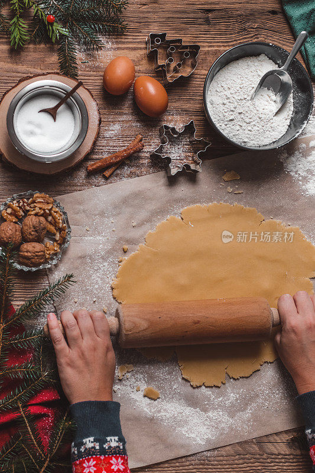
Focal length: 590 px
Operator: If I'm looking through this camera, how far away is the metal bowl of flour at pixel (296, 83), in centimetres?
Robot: around 81.4cm
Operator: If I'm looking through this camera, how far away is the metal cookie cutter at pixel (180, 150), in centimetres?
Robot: around 82.7cm
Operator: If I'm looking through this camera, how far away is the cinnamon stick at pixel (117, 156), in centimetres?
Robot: around 80.7cm
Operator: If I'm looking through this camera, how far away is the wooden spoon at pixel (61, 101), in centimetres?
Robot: around 76.6cm
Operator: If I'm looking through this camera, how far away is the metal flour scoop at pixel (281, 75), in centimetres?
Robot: around 79.6cm
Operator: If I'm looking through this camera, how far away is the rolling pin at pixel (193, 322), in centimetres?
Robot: around 74.8cm
